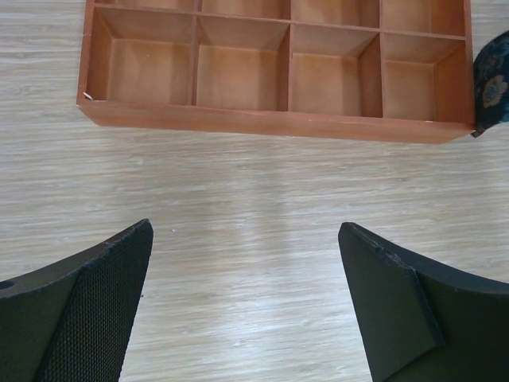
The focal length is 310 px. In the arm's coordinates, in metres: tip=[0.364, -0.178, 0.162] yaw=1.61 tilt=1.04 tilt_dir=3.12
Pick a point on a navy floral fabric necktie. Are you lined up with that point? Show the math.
Navy floral fabric necktie: at (491, 61)
Going straight down, the gripper lands at: (232, 237)
Gap right in the picture ≈ 0.217 m
Gap up in the picture ≈ 0.148 m
Picture right, in the arm's axes = (cos(yaw), sin(yaw)) = (cos(1.61), sin(1.61)) = (-0.039, 0.999)
Picture up, in the arm's axes = (-sin(yaw), cos(yaw)) = (-0.999, -0.039)
Move = gap right × picture right + gap up × picture up = 0.217 × (-0.039, 0.999) + 0.148 × (-0.999, -0.039) = (-0.156, 0.211) m
Goal = tip + move = (0.364, -0.178) + (-0.156, 0.211) = (0.208, 0.033) m
Distance to move = √((-0.156)² + 0.211²) = 0.262 m
Lined up (within 0.02 m)? 0.262 ≥ 0.02, so no
